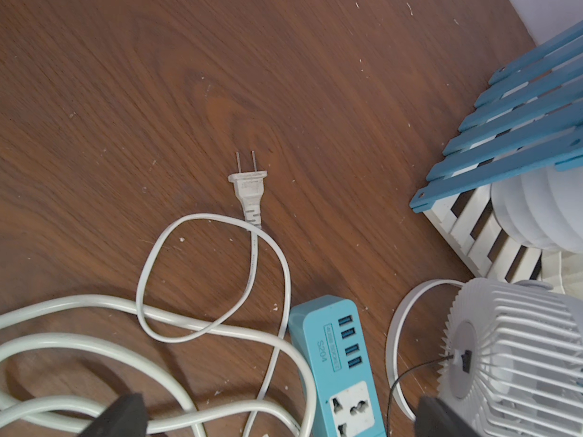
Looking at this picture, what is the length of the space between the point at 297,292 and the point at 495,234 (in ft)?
0.69

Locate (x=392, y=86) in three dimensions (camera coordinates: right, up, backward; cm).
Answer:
(10.2, 12.6, -32.6)

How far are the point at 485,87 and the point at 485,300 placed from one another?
0.842 feet

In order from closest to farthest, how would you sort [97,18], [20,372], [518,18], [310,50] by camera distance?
1. [20,372]
2. [97,18]
3. [310,50]
4. [518,18]

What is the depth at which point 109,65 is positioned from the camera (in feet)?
0.75

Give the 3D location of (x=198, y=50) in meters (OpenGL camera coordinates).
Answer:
(-0.078, 0.131, -0.256)

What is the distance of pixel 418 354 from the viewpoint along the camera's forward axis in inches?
12.11

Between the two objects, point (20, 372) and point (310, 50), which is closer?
point (20, 372)

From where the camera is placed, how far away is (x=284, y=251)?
26.8 centimetres

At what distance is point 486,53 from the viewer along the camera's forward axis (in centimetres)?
38.6

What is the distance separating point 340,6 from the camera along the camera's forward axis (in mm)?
312

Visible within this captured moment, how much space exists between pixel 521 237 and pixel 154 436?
0.35 meters

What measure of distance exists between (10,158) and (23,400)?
14.4 centimetres

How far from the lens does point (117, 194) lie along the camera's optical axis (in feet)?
0.73

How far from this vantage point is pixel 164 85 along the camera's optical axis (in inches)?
9.61

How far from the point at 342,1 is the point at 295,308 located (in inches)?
11.03

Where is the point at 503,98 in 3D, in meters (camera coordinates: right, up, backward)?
(0.206, 0.111, -0.317)

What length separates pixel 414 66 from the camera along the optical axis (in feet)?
1.12

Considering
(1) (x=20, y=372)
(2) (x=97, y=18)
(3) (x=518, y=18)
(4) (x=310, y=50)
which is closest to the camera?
(1) (x=20, y=372)

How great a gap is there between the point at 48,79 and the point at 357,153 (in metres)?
0.25

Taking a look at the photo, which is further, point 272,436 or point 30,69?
point 272,436

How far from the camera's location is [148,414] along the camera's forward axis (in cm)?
21.9

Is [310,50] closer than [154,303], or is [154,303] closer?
[154,303]
